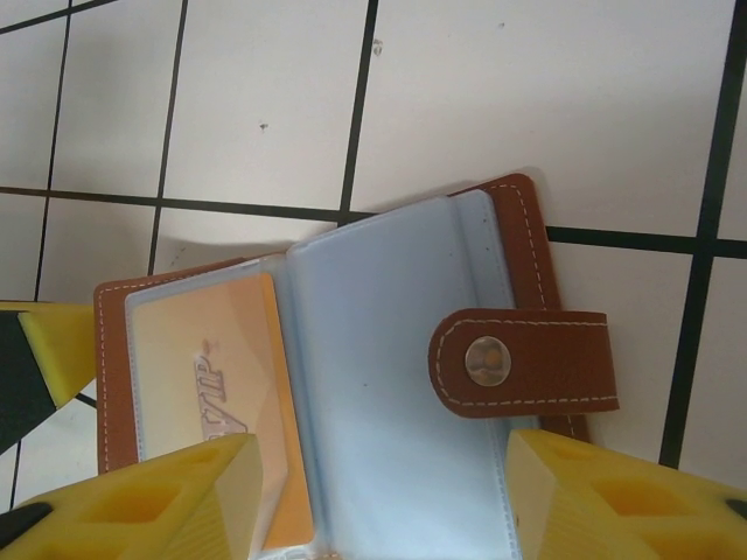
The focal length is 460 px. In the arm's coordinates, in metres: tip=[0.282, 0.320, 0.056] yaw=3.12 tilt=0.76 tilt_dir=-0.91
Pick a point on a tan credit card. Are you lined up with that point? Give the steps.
Tan credit card: pixel (208, 356)
Spot straight below the gripper: (444, 426)
Offset right in the image ≈ -0.078 m
Offset up in the image ≈ 0.017 m
Image right, in the arm's axes = (cos(yaw), sin(yaw)) = (cos(3.12), sin(3.12)) = (-1.000, 0.022)
Image up, in the arm's axes = (-sin(yaw), cos(yaw)) = (-0.022, -1.000)
Move = offset right × image right + offset up × image up = -0.078 × (-1.000, 0.022) + 0.017 × (-0.022, -1.000) = (0.078, -0.019) m
Target = tip + move = (0.282, 0.320) + (0.078, -0.019) = (0.360, 0.301) m
Length of the move = √(0.078² + (-0.019)²) = 0.080 m
Lined up (within 0.02 m)? 0.080 ≥ 0.02, so no
